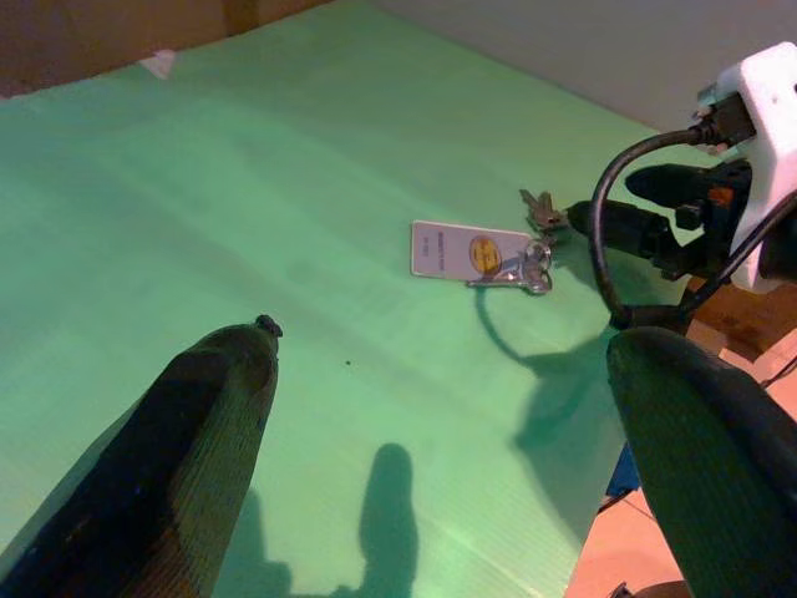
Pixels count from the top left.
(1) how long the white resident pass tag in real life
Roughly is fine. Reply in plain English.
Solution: Looks like 69 mm.
